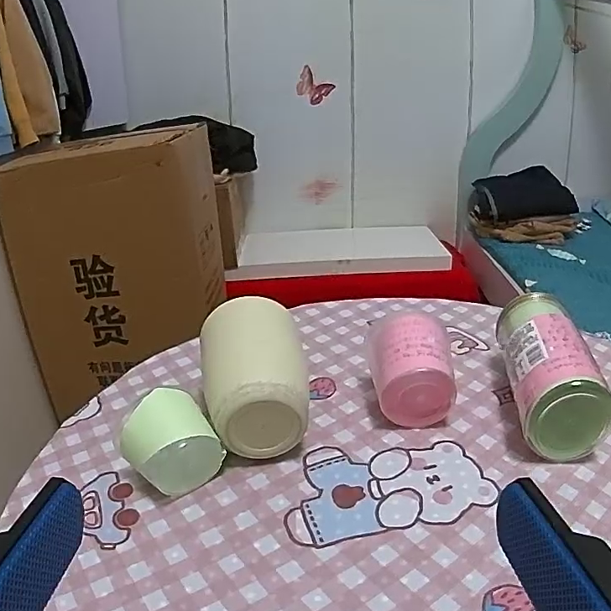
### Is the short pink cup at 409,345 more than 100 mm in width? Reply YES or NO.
NO

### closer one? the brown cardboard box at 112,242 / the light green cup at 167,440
Should be the light green cup.

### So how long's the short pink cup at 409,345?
Maybe 88 mm.

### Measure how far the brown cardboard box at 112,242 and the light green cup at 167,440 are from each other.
My estimate is 836 mm.

